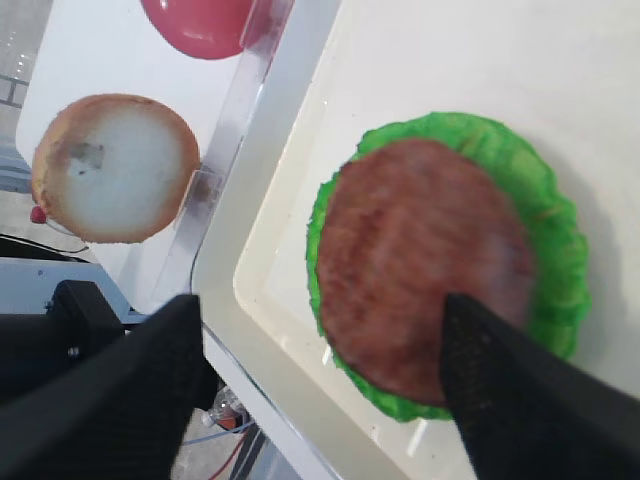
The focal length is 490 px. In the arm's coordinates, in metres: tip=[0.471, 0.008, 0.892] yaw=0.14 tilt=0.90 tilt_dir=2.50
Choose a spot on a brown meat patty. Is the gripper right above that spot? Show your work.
Brown meat patty: at (420, 260)
Spot straight below the gripper: (405, 325)
Gap right in the image ≈ 0.007 m
Gap up in the image ≈ 0.020 m
Image right, in the arm's axes = (cos(yaw), sin(yaw)) = (cos(0.14), sin(0.14)) = (0.990, 0.140)
Image up, in the arm's axes = (-sin(yaw), cos(yaw)) = (-0.140, 0.990)
Move = gap right × image right + gap up × image up = 0.007 × (0.990, 0.140) + 0.020 × (-0.140, 0.990) = (0.004, 0.021) m
Target = tip + move = (0.471, 0.008) + (0.004, 0.021) = (0.475, 0.029) m
Length of the move = √(0.004² + 0.021²) = 0.021 m
Lined up (within 0.02 m)? 0.021 ≥ 0.02, so no
